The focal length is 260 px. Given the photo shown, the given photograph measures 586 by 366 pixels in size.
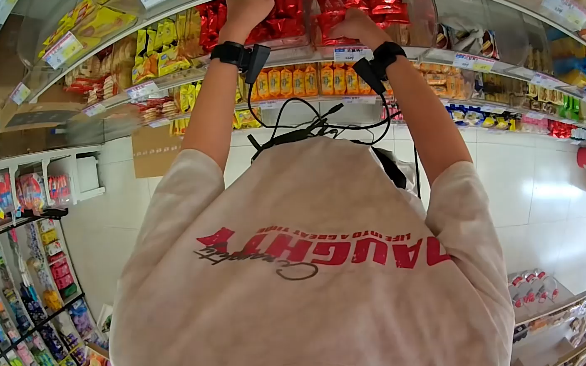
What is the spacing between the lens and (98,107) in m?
0.595

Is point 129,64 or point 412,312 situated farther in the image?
point 129,64

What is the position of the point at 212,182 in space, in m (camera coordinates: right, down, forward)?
(-0.105, -0.001, 0.321)

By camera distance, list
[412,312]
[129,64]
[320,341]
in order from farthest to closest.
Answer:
[129,64]
[412,312]
[320,341]

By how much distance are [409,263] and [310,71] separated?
26.41 inches

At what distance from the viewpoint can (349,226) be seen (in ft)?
0.969

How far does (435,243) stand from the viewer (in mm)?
241

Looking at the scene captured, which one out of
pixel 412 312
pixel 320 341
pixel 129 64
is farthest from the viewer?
pixel 129 64

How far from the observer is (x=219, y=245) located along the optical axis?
0.846 ft

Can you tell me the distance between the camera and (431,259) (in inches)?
9.02

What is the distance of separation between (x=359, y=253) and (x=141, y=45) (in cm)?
74.0

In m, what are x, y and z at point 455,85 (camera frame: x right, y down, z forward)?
(0.525, -0.328, 0.669)

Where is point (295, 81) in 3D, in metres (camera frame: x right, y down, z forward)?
(0.006, -0.318, 0.761)

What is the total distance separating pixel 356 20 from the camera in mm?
357

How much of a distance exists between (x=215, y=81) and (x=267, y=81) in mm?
453

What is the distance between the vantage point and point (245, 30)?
358 mm

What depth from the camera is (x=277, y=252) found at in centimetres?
25.1

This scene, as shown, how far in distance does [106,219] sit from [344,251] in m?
2.204

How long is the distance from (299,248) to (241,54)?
31.1 centimetres

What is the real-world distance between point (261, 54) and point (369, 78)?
7.20 inches

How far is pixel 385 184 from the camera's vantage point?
368mm
